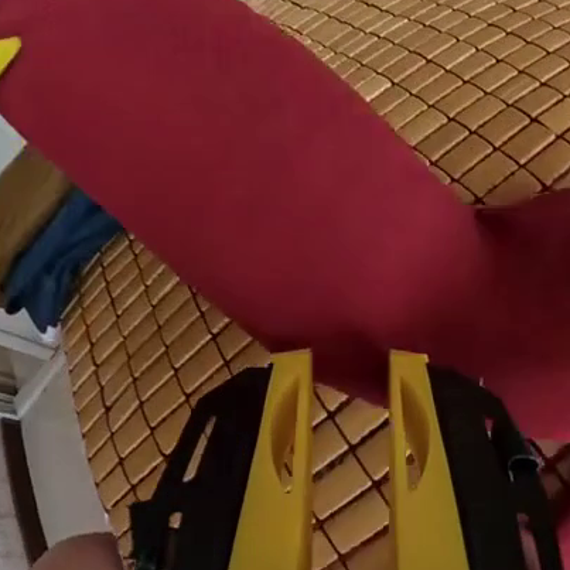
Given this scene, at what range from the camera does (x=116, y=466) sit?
29.0 cm

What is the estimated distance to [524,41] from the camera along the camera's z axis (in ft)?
0.897

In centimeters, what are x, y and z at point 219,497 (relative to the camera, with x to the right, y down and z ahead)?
(-1.4, 4.1, 7.1)

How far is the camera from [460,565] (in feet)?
0.166

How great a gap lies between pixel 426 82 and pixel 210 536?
1.126ft

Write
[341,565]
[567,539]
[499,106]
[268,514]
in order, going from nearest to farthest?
[268,514]
[567,539]
[341,565]
[499,106]

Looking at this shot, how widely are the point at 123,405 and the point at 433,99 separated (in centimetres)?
34.8

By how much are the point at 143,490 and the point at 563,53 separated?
1.598 ft

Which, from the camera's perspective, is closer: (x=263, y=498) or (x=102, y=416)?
(x=263, y=498)

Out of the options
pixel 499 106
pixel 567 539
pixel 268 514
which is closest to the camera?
pixel 268 514

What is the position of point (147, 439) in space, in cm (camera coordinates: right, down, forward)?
(-10.9, 11.3, 28.2)

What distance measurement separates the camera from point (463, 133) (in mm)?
261

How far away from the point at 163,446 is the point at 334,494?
138 mm

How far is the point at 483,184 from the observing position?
238mm

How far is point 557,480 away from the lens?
15.2 cm

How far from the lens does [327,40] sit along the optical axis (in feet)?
1.259

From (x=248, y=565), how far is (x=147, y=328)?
0.289 metres

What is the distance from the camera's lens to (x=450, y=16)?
323mm

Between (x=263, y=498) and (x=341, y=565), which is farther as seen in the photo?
(x=341, y=565)

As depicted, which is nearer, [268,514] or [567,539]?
[268,514]

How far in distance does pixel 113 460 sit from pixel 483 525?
0.310 metres

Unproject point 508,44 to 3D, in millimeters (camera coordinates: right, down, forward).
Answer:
(180, -218, 279)

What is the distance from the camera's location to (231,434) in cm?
8.6
